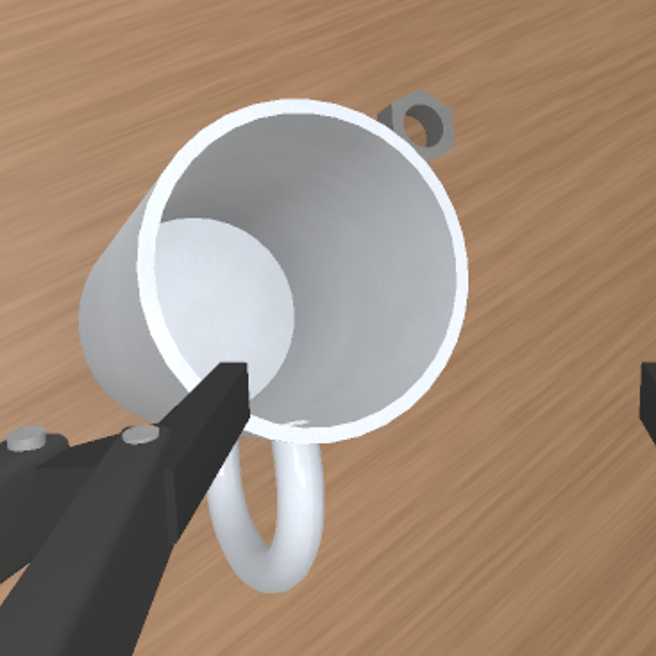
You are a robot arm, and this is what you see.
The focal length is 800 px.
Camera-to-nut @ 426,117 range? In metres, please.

0.309 m

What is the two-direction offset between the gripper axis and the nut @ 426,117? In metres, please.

0.007 m to the left, 0.039 m up

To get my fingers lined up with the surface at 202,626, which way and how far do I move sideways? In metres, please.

0.073 m to the left

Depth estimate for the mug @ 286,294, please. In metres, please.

0.271 m

